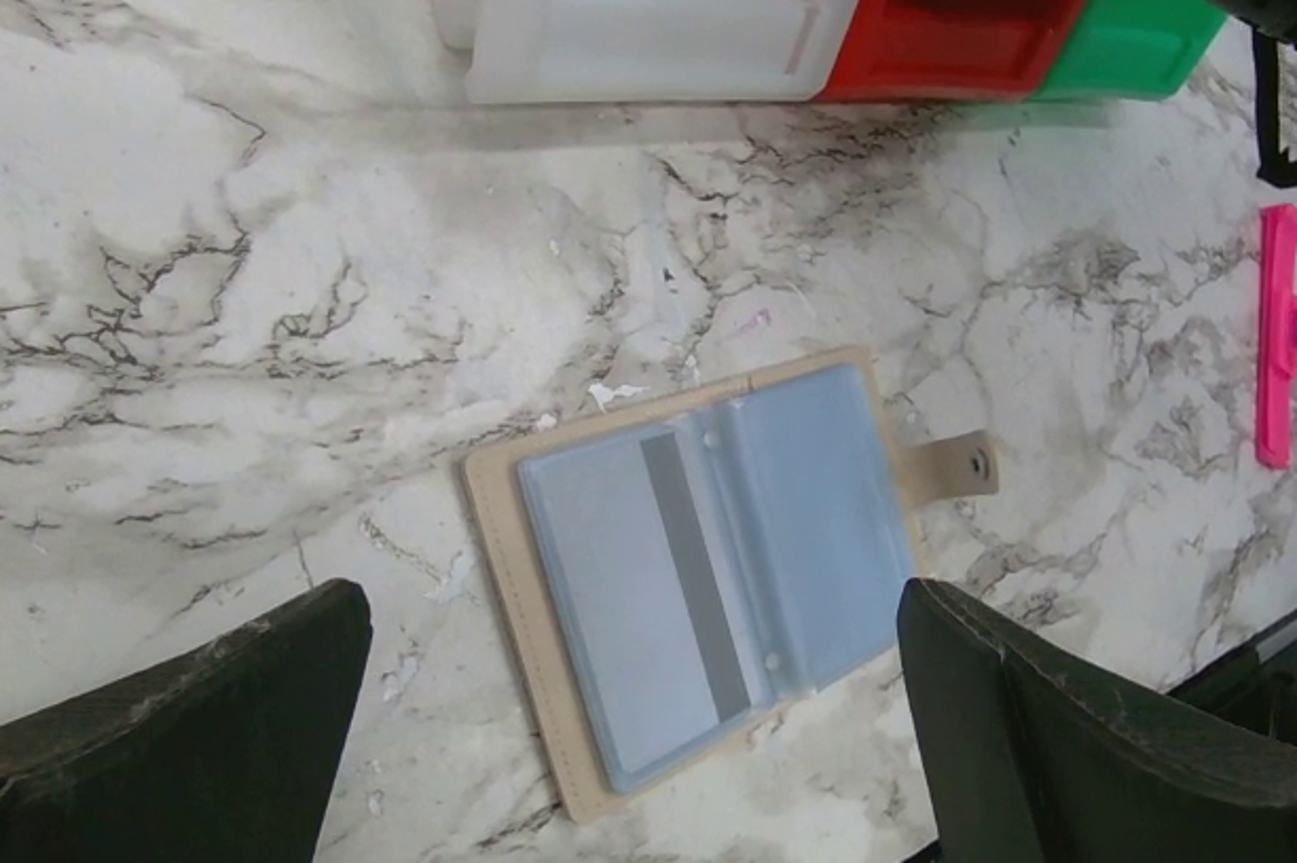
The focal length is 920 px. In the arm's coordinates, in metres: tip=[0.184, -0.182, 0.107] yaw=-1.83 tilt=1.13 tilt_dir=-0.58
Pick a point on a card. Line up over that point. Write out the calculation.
Card: at (699, 578)
Where the gripper would land: (428, 611)
Gap right in the picture ≈ 0.078 m
Gap up in the picture ≈ 0.010 m
Picture right, in the arm's axes = (cos(yaw), sin(yaw)) = (cos(-1.83), sin(-1.83)) = (-0.256, -0.967)
Picture up, in the arm's axes = (-sin(yaw), cos(yaw)) = (0.967, -0.256)
Move = gap right · picture right + gap up · picture up = 0.078 · (-0.256, -0.967) + 0.010 · (0.967, -0.256) = (-0.010, -0.078) m
Goal = tip + move = (0.184, -0.182) + (-0.010, -0.078) = (0.174, -0.260) m
Length of the move = √((-0.010)² + (-0.078)²) = 0.079 m
Lined up before the move (within 0.02 m)? 0.079 ≥ 0.02, so no
